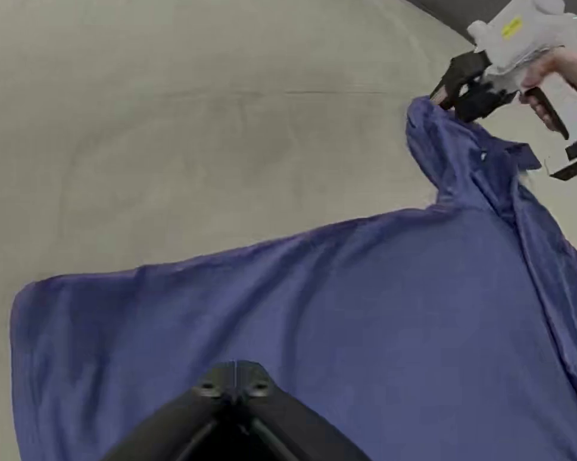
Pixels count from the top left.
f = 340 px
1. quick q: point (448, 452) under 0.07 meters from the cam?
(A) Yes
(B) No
(B) No
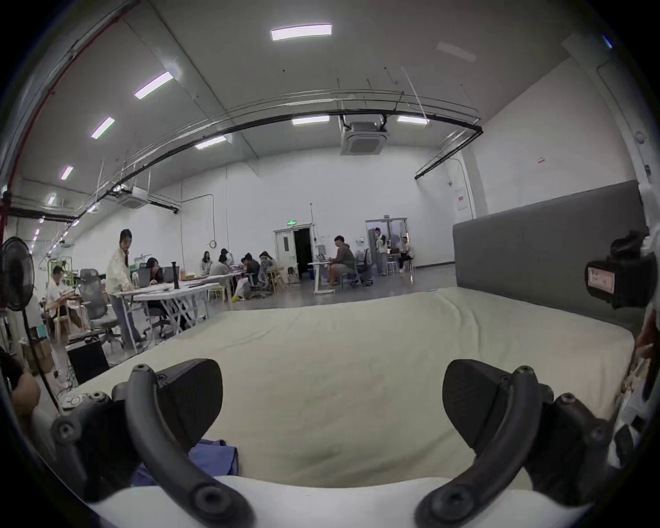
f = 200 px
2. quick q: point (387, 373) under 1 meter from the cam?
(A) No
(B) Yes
(B) Yes
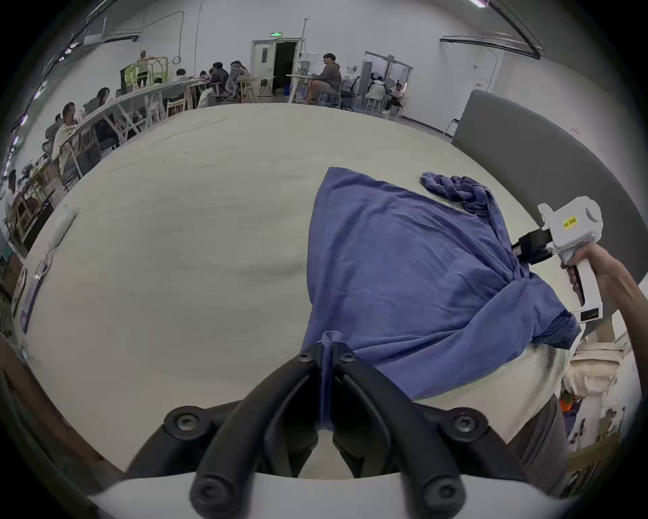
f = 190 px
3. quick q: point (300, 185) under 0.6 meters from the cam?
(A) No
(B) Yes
(B) Yes
